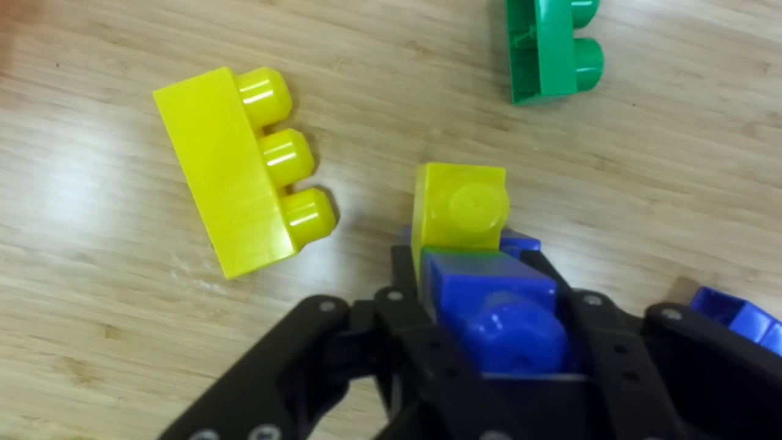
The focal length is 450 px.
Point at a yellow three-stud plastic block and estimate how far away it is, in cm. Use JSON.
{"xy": [216, 173], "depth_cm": 21.4}
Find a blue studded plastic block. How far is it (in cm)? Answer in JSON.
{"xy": [503, 312], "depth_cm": 11.9}
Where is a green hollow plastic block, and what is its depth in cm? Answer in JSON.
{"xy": [555, 48], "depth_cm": 21.1}
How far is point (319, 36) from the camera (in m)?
0.235
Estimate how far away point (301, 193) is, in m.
0.225
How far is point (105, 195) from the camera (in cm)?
24.1
